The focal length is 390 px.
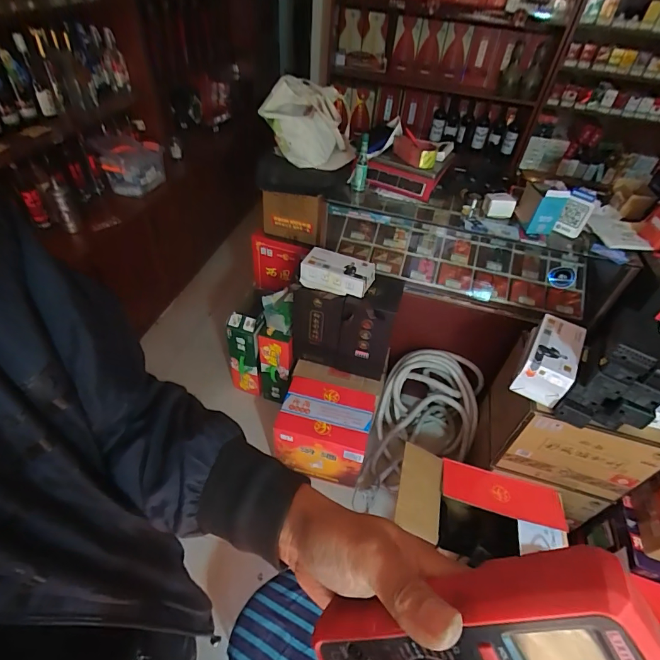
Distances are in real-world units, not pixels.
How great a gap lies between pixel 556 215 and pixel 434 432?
37.86 inches

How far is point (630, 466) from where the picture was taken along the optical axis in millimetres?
1090

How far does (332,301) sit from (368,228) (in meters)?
0.352

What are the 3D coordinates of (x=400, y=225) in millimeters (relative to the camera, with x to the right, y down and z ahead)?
(267, -394, 1477)

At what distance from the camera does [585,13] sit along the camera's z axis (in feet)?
5.803

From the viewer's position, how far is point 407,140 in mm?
1275

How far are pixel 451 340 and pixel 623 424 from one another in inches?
25.41

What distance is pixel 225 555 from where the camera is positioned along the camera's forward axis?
126.7 cm

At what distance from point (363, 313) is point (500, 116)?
5.217ft

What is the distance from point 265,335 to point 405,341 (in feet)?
1.876

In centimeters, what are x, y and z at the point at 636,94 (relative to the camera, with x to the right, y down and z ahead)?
(146.7, -112.9, 188.0)

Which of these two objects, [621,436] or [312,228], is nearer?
[621,436]

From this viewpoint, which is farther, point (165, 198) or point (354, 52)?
point (354, 52)

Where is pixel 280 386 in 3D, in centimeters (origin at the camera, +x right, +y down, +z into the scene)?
(-20.7, 23.9, 164.3)

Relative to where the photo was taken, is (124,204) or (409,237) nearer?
(409,237)

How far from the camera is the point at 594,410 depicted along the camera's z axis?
3.271 ft

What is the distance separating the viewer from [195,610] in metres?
0.458

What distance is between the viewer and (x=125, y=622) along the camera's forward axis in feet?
0.962

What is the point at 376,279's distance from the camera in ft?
4.605

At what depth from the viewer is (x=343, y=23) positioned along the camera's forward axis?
177.4cm

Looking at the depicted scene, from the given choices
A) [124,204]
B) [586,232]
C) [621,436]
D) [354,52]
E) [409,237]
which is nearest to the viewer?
[621,436]

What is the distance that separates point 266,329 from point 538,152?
5.999ft

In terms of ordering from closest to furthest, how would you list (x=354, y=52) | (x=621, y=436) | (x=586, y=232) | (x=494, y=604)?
(x=494, y=604) < (x=621, y=436) < (x=586, y=232) < (x=354, y=52)
